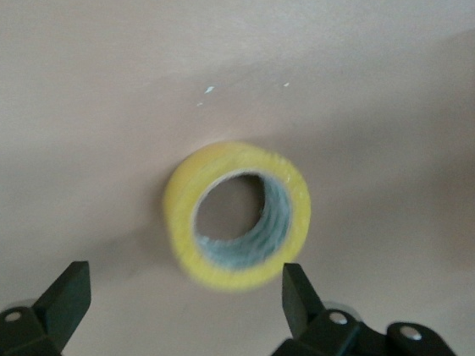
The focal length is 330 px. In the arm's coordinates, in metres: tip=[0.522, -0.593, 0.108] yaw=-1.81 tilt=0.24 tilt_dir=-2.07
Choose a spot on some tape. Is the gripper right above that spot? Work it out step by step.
Tape: pixel (180, 215)
Going straight down, the gripper lands at: (169, 234)
Offset right in the picture: about 0.008 m
Offset up in the picture: about 0.014 m
Picture right, in the arm's axes = (cos(yaw), sin(yaw)) = (cos(-1.81), sin(-1.81)) = (-0.237, -0.972)
Picture up, in the arm's axes = (-sin(yaw), cos(yaw)) = (0.972, -0.237)
Move = offset right * picture right + offset up * picture up = 0.008 * (-0.237, -0.972) + 0.014 * (0.972, -0.237) = (0.012, -0.011) m
New position = tip + move = (0.522, -0.593) + (0.012, -0.011) = (0.534, -0.604) m
Length of the move = sqrt(0.012^2 + (-0.011)^2) = 0.016 m
Lined up (within 0.02 m)? 0.016 < 0.02, so yes
